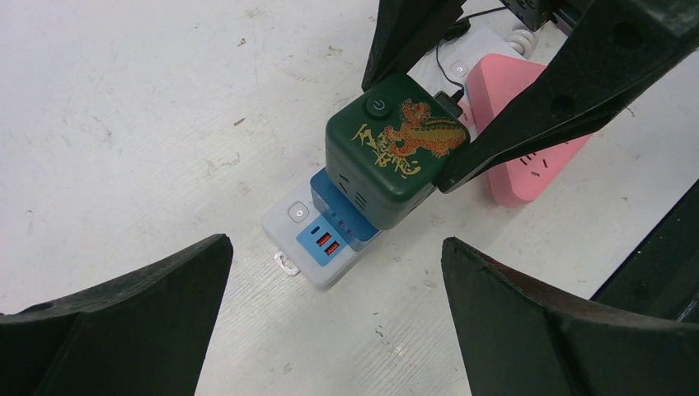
### what depth is the spot at pixel (24, 141) at
Answer in inches.
13.2 inches

### How far does the camera sit from the spot at pixel (200, 314)? Answer in inches.
4.7 inches

### Distance from the spot at pixel (329, 351) to the spot at pixel (41, 97)? Answer in inches.
14.6 inches

### What's the straight distance from the spot at pixel (189, 62) over to the spot at pixel (200, 314)? Answer in inches.
12.9 inches

### I'm wondering how far the spot at pixel (165, 120) is from the spot at pixel (657, 130). Answer in inches.
20.0 inches

